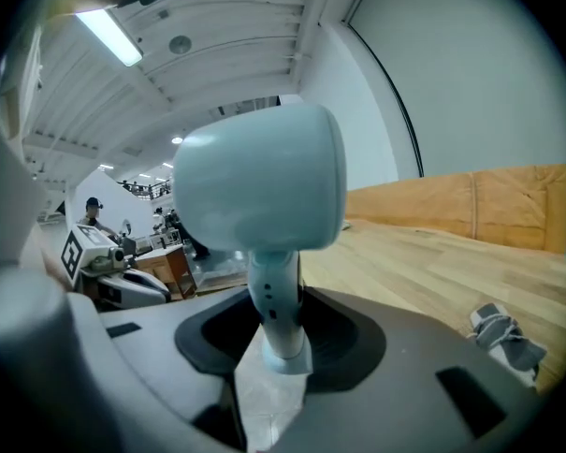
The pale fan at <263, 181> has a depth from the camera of 52 millimeters.
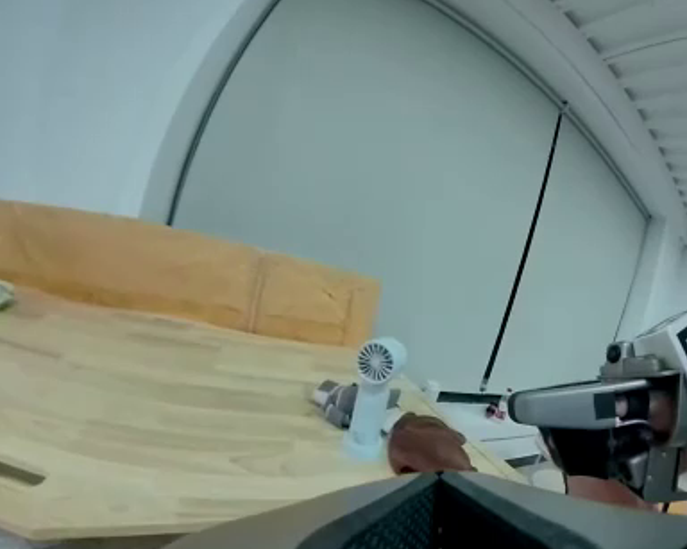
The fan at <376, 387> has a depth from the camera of 339 millimeters.
